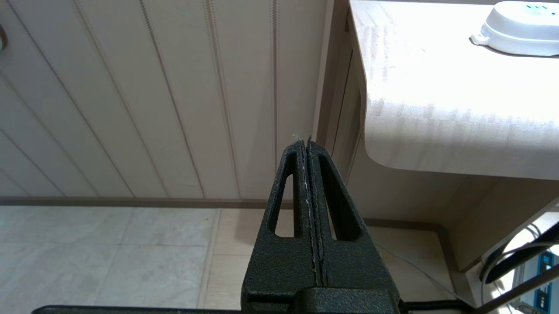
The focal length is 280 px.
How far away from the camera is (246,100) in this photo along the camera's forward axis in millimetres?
668

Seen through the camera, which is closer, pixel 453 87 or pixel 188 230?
pixel 453 87

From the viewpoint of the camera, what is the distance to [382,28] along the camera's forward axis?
0.290 m

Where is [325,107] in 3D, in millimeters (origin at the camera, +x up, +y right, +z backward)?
(121, 100, -625)

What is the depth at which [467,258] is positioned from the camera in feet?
2.749

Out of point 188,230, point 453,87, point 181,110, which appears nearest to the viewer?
point 453,87

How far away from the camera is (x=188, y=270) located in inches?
33.14

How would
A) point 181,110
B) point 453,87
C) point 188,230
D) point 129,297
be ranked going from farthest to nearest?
point 188,230
point 129,297
point 181,110
point 453,87

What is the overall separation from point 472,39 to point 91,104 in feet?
2.511

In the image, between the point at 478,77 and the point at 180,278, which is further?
the point at 180,278

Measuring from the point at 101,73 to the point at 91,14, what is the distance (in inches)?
5.04

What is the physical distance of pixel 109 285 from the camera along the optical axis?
821 mm

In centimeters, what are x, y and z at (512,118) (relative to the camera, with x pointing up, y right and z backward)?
(3.4, 17.8, -21.6)

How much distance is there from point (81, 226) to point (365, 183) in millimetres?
926

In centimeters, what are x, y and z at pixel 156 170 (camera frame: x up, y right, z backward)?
(-2.4, -37.3, -85.9)

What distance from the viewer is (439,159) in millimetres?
237

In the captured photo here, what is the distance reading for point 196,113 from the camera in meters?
0.700

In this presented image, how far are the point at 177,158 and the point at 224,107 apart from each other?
24.2cm

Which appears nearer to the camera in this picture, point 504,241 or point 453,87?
point 453,87

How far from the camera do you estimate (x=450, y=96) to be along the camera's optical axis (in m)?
0.220

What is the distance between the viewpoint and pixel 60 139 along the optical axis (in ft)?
2.549

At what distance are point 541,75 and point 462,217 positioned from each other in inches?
30.04

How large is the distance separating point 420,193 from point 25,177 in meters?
1.237
